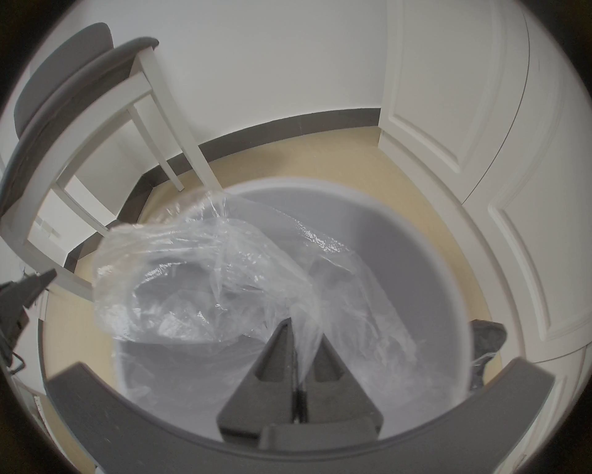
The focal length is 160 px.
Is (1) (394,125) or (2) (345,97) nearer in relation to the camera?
(1) (394,125)

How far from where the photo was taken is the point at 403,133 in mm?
361

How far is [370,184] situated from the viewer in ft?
1.424

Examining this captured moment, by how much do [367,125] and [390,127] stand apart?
29.8 centimetres

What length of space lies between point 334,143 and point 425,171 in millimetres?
365

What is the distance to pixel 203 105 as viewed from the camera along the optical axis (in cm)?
44.5

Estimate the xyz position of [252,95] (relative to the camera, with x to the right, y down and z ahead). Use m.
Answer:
(-0.161, -0.531, 0.466)

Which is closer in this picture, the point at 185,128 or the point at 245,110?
the point at 185,128

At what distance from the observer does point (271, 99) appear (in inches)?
19.41

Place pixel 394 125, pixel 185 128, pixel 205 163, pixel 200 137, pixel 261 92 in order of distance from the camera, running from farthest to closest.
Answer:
1. pixel 200 137
2. pixel 261 92
3. pixel 394 125
4. pixel 205 163
5. pixel 185 128

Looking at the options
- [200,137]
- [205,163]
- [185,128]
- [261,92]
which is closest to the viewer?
[185,128]

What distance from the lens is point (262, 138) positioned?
62.1 centimetres

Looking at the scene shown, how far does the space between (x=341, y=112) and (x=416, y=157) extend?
40.7 centimetres

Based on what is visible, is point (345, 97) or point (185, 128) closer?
point (185, 128)

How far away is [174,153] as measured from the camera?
564mm

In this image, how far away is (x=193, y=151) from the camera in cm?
24.3

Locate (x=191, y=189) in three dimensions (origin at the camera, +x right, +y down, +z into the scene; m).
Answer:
(-0.410, -0.188, 0.551)

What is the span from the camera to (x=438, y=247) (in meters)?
0.304

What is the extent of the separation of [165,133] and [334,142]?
0.711 metres

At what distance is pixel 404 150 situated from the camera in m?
0.402

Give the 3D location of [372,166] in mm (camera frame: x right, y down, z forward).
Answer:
(259, -237, 476)

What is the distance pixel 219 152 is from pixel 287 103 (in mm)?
357
